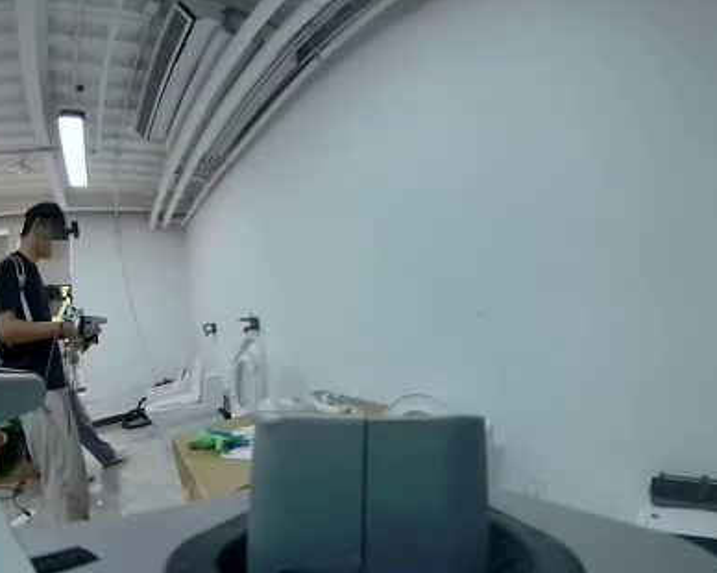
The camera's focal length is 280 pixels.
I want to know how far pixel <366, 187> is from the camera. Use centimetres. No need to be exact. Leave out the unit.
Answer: 127
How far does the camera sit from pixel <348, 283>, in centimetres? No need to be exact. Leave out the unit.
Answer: 135
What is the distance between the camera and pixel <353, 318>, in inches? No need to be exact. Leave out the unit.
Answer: 52
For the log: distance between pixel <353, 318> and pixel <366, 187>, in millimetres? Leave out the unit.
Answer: 607
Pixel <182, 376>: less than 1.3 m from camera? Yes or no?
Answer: No.
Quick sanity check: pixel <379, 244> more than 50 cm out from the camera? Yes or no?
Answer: Yes.
